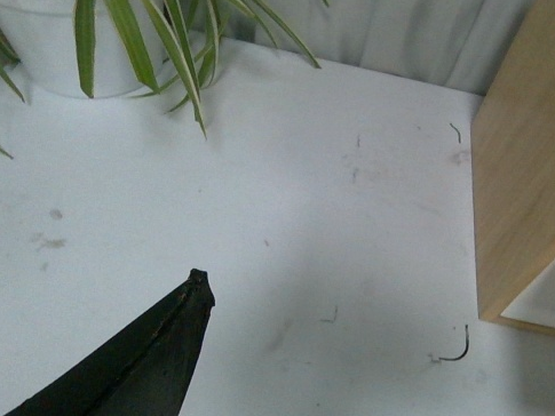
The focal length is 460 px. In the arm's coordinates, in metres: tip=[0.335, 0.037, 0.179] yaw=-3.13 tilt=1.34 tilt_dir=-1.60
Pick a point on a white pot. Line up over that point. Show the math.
White pot: at (33, 17)
Spot straight below the gripper: below the image
Offset right in the image: about -0.258 m
Offset up in the image: about 0.321 m
Image right, in the arm's axes = (cos(yaw), sin(yaw)) = (cos(-3.13), sin(-3.13)) = (-1.000, -0.012)
Image up, in the arm's axes = (-sin(yaw), cos(yaw)) = (0.012, -1.000)
Move = offset right * image right + offset up * image up = -0.258 * (-1.000, -0.012) + 0.321 * (0.012, -1.000) = (0.262, -0.318) m
Goal = tip + move = (0.335, 0.037) + (0.262, -0.318) = (0.597, -0.281) m
Distance to move = sqrt(0.262^2 + (-0.318)^2) = 0.412 m
Lined up before the move (within 0.02 m)? 0.412 >= 0.02, so no
